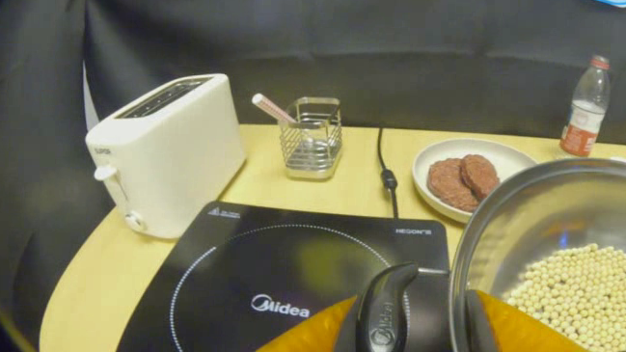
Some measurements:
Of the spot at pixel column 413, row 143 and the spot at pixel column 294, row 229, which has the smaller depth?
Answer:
The closer one is the spot at pixel column 294, row 229.
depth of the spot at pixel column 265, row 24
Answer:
I'd estimate 0.535 meters.
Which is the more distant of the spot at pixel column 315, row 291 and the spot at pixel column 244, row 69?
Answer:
The farther one is the spot at pixel column 244, row 69.
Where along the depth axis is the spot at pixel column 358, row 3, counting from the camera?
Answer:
It's 0.478 meters away.
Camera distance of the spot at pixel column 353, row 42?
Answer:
Looks like 0.527 meters.
